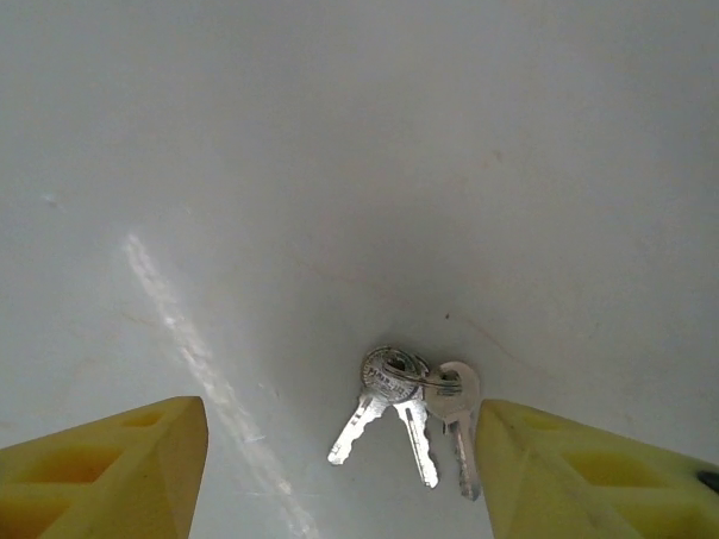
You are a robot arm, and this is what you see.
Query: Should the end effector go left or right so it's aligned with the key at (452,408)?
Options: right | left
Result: right
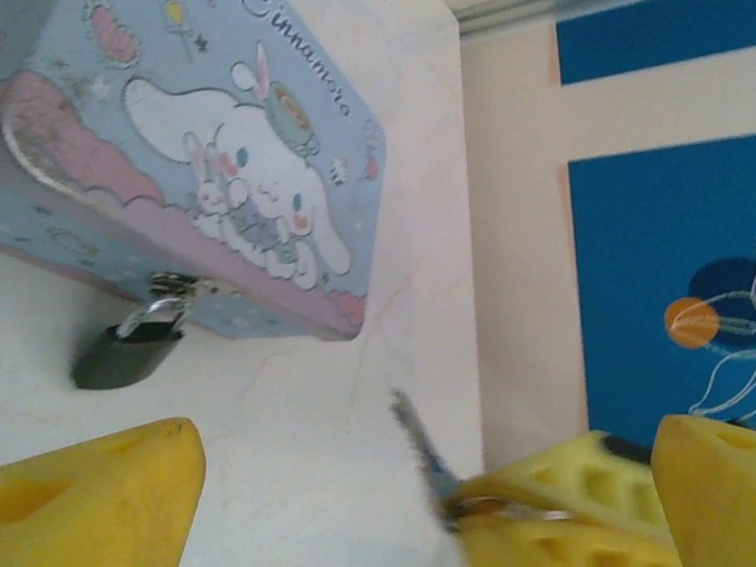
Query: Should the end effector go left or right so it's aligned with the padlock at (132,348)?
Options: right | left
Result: left
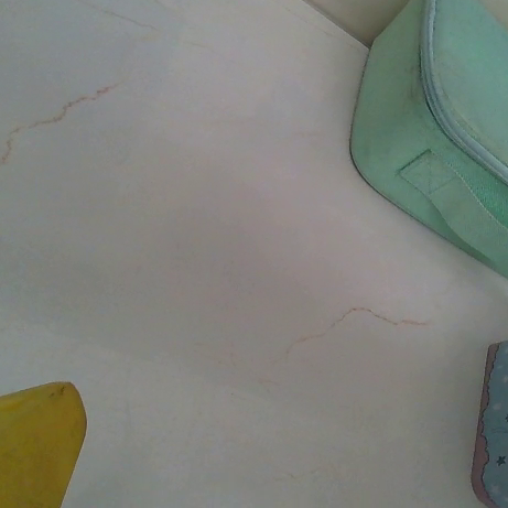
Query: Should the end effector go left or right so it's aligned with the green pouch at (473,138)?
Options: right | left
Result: right
